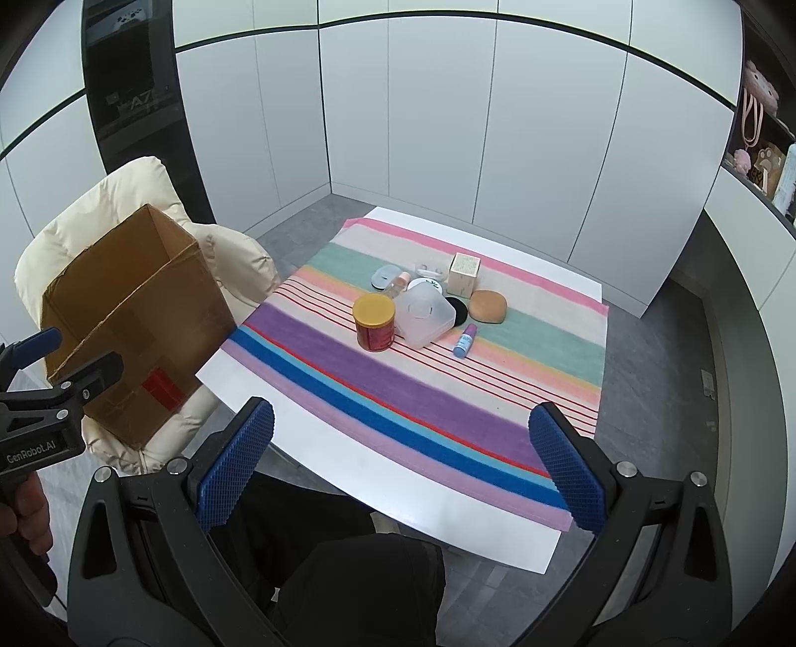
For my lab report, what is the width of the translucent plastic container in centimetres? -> 8.2
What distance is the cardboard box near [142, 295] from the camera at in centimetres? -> 27.6
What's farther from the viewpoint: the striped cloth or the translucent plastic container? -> translucent plastic container
